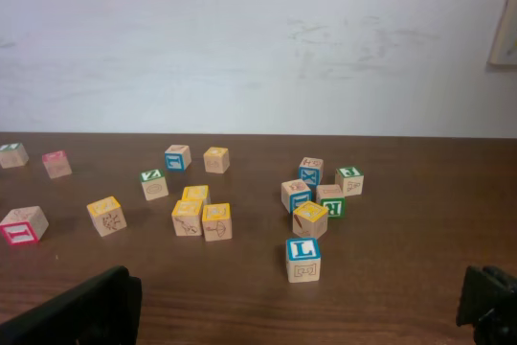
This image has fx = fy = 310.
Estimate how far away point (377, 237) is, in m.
0.365
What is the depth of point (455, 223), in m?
0.386
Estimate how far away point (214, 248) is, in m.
0.350
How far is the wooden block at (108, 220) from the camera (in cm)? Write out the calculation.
Real size ≈ 4.2 cm
Endpoints: (101, 200), (113, 232)
Apparent size = √((113 − 101)² + (232 − 200)²) = 34 px
Distance from the camera = focal length × real size ÷ apparent size = 310 × 4.2 ÷ 34 = 38.3 cm
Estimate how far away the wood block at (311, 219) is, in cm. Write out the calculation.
Real size ≈ 3.9 cm
Endpoints: (293, 218), (327, 220)
Apparent size = √((327 − 293)² + (220 − 218)²) = 34 px
Distance from the camera = focal length × real size ÷ apparent size = 310 × 3.9 ÷ 34 = 35.6 cm
